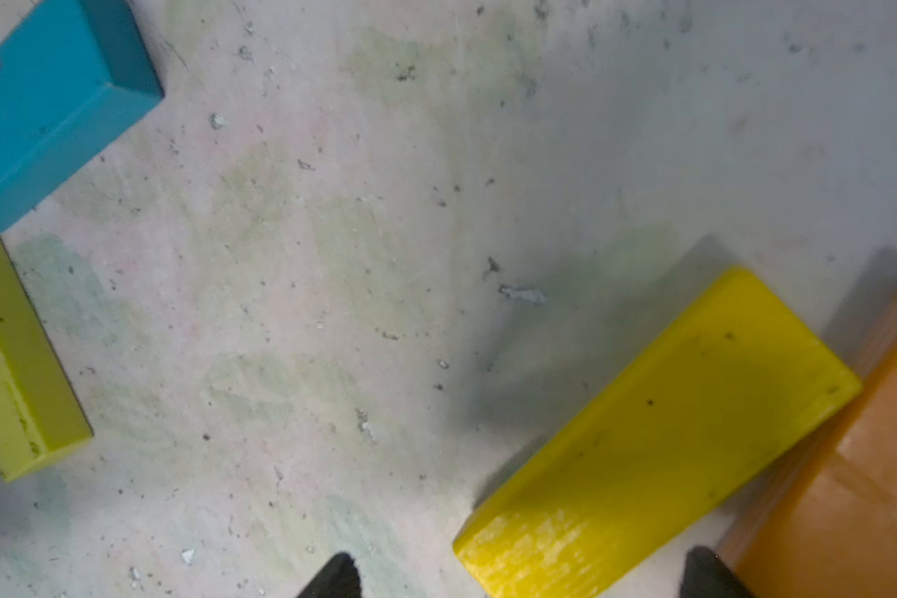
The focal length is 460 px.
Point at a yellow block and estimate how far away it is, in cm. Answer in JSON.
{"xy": [739, 381], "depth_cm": 9.3}
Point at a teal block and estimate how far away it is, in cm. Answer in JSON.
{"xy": [63, 87], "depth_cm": 13.2}
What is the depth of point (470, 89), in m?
0.115
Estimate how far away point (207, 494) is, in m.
0.162
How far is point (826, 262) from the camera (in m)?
0.098
